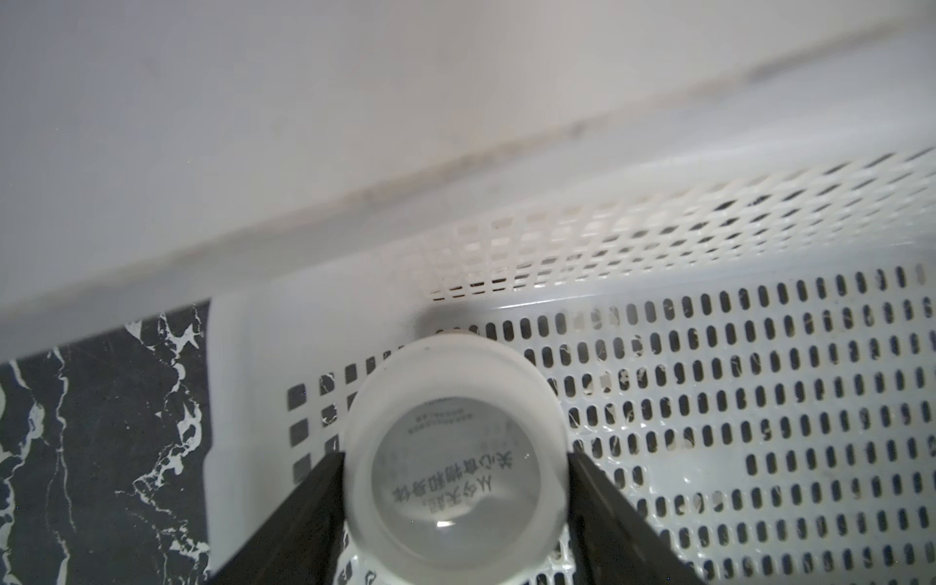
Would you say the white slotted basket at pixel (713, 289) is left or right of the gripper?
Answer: right
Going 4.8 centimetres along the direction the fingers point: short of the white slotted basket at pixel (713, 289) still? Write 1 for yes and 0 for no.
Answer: 1
